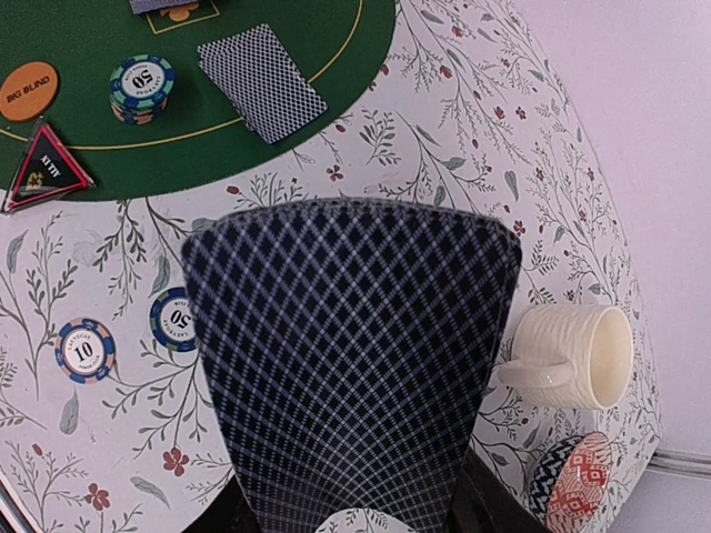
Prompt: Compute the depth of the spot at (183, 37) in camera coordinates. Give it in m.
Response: Roughly 0.229 metres

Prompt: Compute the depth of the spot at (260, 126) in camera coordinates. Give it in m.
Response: Roughly 0.239 metres

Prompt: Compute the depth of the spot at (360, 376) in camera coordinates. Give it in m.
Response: Roughly 0.062 metres

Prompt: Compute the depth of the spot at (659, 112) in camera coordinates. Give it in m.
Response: Roughly 0.340 metres

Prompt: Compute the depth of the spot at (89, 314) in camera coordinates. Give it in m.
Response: Roughly 0.188 metres

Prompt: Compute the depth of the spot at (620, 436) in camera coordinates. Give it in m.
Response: Roughly 0.405 metres

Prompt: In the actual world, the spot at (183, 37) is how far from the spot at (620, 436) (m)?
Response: Roughly 0.672 metres

